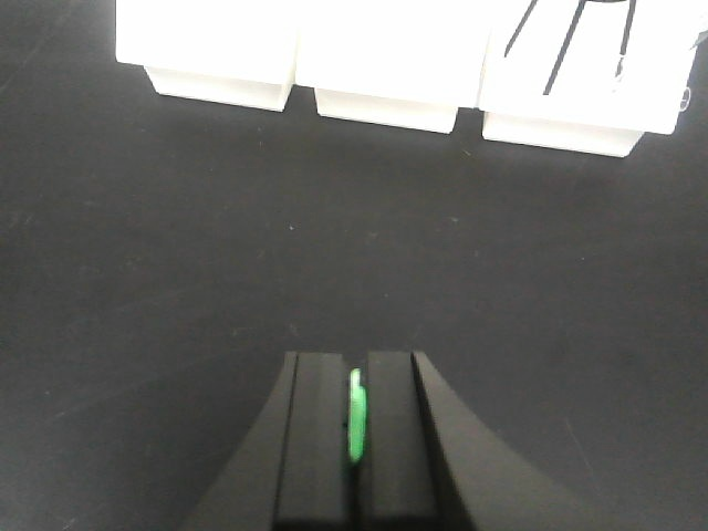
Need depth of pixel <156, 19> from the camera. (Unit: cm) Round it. about 48 centimeters
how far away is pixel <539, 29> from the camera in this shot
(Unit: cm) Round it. about 46 centimeters
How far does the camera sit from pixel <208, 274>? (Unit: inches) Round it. about 17 inches
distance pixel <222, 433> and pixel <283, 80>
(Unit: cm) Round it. about 29 centimeters
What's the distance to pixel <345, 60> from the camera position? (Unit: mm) about 475 millimeters
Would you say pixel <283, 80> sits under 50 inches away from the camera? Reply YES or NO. YES
